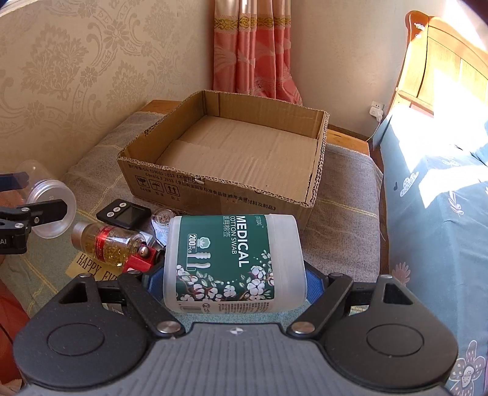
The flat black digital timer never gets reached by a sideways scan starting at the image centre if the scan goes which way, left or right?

right

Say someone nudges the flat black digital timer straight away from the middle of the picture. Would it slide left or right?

left

